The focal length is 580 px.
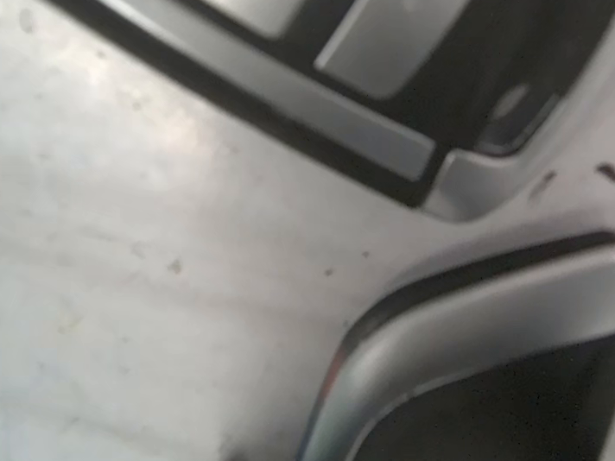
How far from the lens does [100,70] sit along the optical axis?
0.218ft

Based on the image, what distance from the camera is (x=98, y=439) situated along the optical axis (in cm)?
9.9

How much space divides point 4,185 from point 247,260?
0.030 meters

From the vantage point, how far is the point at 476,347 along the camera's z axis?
7.0 cm

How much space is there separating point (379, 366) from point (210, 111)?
0.114 ft

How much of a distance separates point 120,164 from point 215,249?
0.048 feet

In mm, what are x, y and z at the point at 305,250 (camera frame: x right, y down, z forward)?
(0, 2, 75)

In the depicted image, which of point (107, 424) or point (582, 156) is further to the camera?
point (107, 424)

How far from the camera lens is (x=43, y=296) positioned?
0.085 m

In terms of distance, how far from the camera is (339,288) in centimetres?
7.7

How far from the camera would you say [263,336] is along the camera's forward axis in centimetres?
8.3

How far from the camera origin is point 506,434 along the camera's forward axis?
0.074 m

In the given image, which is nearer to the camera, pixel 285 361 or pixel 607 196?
pixel 607 196

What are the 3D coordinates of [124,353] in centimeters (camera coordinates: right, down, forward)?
(-2.5, 1.6, 8.9)

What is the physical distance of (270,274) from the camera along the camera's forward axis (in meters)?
0.078

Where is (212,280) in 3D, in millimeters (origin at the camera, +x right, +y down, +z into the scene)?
(-12, 6, 80)

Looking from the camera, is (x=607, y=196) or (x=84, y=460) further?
(x=84, y=460)

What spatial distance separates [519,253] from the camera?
0.069 metres

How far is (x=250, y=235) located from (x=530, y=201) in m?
0.035
